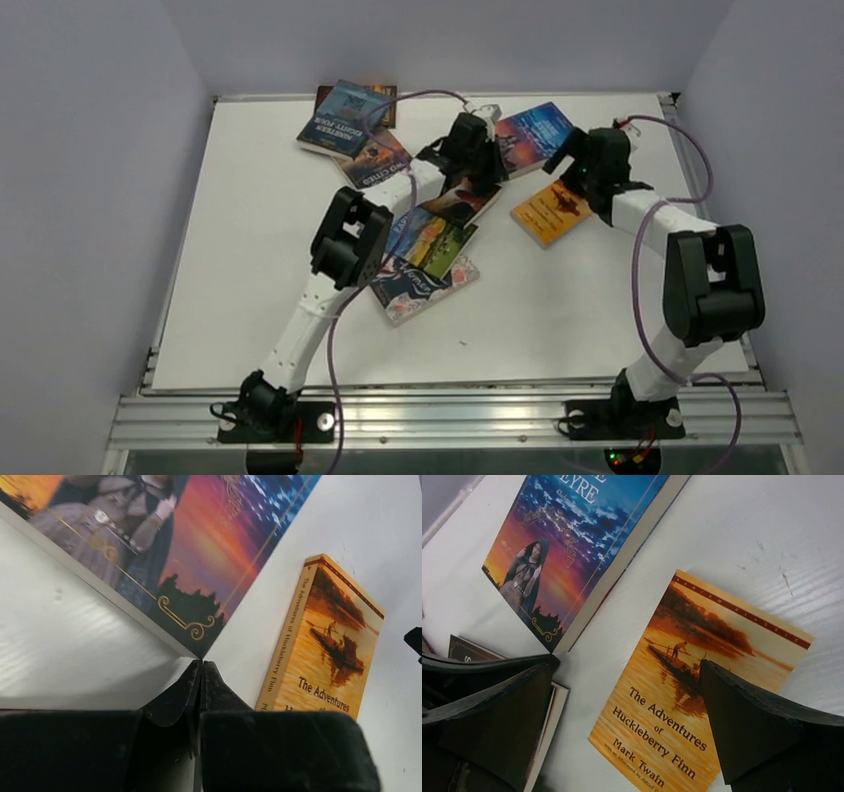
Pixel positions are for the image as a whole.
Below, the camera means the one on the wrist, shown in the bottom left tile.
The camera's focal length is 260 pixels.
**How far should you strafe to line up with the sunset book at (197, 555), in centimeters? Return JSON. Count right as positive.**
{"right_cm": -0.2}

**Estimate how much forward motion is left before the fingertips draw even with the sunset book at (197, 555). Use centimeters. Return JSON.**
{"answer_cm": 4.0}

